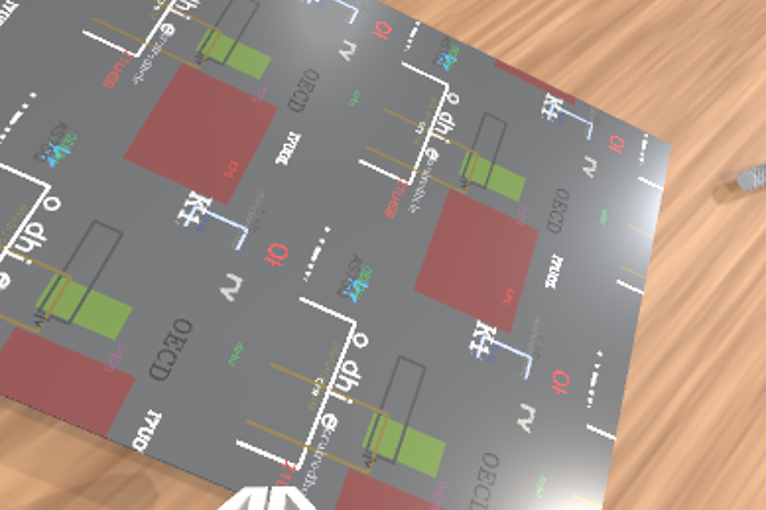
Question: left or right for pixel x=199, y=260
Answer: left

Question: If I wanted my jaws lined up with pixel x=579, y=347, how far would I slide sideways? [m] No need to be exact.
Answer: right 0.07 metres

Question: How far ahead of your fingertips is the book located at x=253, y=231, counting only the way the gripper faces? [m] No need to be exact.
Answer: 0.05 metres

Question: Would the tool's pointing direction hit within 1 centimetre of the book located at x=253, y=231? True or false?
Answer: false

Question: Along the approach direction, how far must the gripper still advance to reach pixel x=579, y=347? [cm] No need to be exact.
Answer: 5 centimetres

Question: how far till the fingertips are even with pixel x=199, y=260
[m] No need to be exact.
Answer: 0.04 metres

